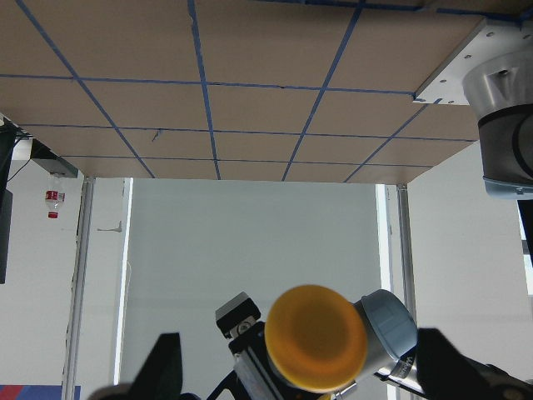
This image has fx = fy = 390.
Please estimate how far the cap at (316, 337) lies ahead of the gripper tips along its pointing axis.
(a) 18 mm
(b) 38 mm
(a) 18 mm
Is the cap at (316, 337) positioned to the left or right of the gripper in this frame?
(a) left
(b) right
(b) right
